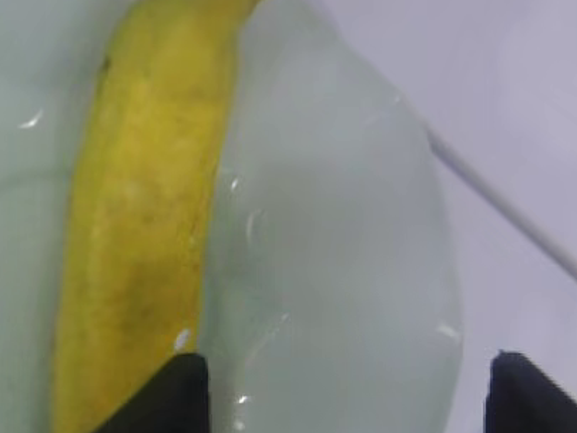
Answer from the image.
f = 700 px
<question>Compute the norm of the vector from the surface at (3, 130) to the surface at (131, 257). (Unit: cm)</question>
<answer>That's roughly 5.0 cm.</answer>
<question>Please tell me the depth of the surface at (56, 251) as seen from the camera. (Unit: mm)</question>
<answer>Around 215 mm.</answer>
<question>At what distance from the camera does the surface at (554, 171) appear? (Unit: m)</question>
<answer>The camera is 0.310 m from the surface at (554, 171).</answer>
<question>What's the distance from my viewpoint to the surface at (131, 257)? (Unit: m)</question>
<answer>0.193 m.</answer>
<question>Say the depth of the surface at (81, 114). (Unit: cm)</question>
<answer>It's 20.5 cm away.</answer>
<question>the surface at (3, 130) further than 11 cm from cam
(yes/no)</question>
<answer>Yes</answer>
